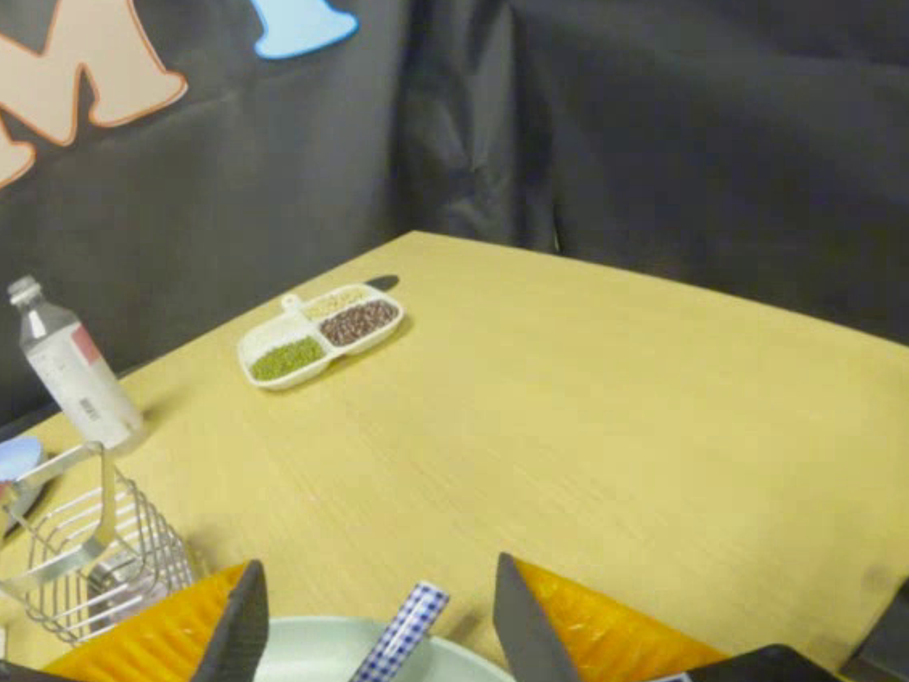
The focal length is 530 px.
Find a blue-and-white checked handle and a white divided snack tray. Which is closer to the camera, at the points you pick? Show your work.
Blue-and-white checked handle: pixel (404, 632), depth ≈ 15.7 cm
White divided snack tray: pixel (296, 324), depth ≈ 57.5 cm
Comparison: 15.7 < 57.5
Closer to the camera: blue-and-white checked handle
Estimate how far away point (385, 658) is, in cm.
15.2
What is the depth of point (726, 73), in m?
0.503
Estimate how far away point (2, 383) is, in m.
0.708
